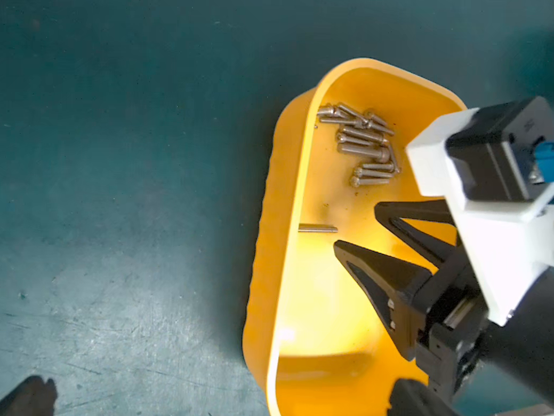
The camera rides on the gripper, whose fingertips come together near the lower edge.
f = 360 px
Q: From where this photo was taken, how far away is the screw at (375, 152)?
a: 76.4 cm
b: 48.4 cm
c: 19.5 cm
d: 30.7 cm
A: d
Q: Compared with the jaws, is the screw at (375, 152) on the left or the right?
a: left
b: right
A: b
